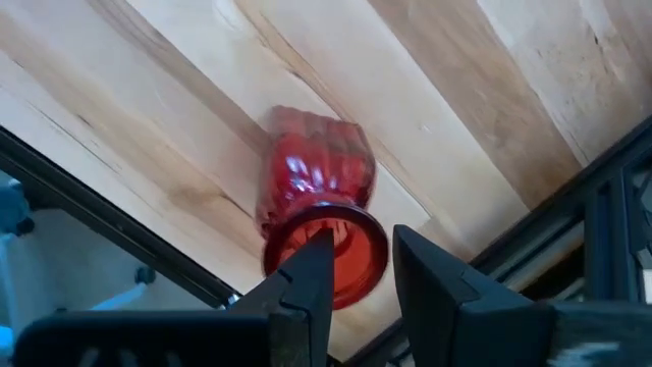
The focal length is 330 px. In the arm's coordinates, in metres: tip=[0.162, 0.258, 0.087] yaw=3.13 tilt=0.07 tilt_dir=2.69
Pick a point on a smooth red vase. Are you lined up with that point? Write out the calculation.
Smooth red vase: at (318, 177)
Where the gripper would land: (364, 239)
Offset right in the image ~ -0.015 m
Offset up in the image ~ 0.012 m
Image right, in the arm's axes = (cos(yaw), sin(yaw)) = (cos(3.13), sin(3.13)) = (-1.000, 0.012)
Image up, in the arm's axes = (-sin(yaw), cos(yaw)) = (-0.012, -1.000)
Move = offset right * image right + offset up * image up = -0.015 * (-1.000, 0.012) + 0.012 * (-0.012, -1.000) = (0.015, -0.012) m
Goal = tip + move = (0.162, 0.258) + (0.015, -0.012) = (0.177, 0.246) m
Length of the move = sqrt(0.015**2 + (-0.012)**2) = 0.019 m
Lined up (within 0.02 m)? 0.019 < 0.02, so yes
